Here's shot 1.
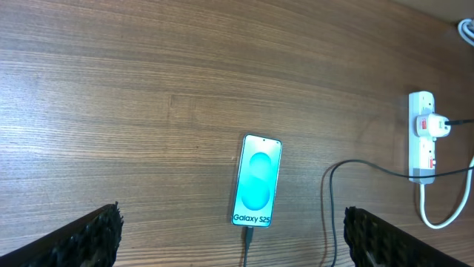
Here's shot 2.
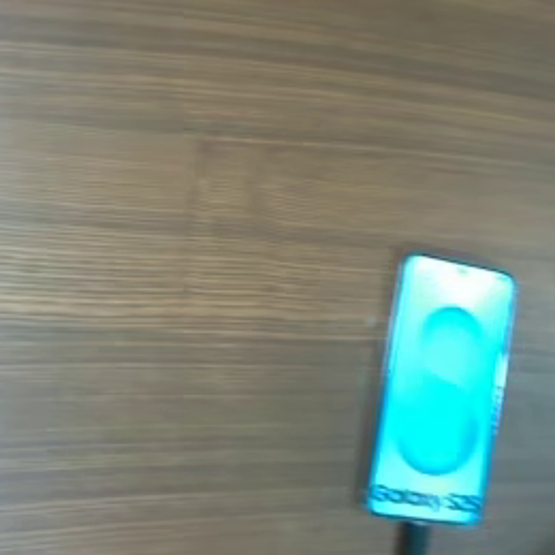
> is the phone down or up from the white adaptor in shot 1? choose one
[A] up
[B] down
[B] down
